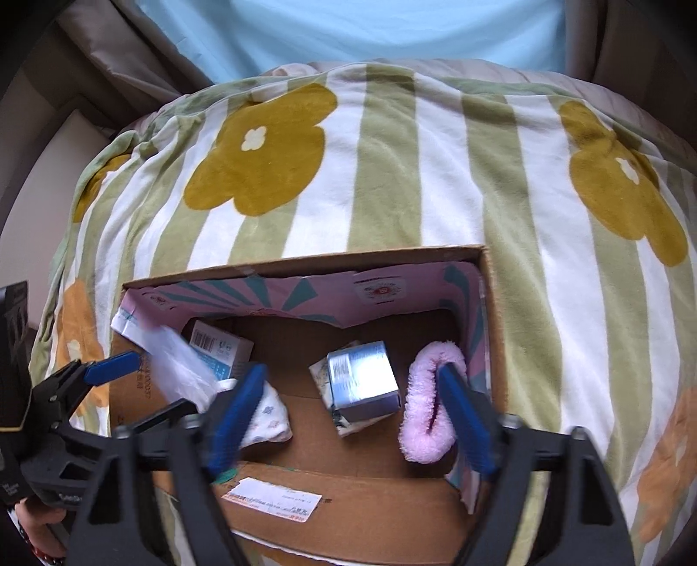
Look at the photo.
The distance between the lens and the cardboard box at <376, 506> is 0.13m.
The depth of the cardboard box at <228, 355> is 0.23m.
